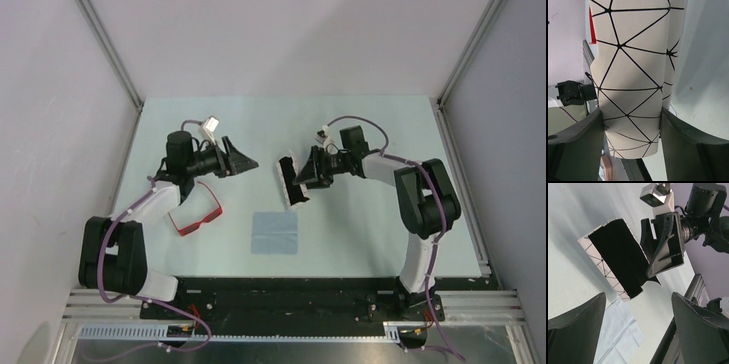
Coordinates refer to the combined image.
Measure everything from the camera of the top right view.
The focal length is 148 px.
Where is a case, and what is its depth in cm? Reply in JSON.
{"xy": [632, 71], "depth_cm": 10.4}
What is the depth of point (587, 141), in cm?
8.5
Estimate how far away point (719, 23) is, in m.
0.141
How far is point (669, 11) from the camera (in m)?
0.089
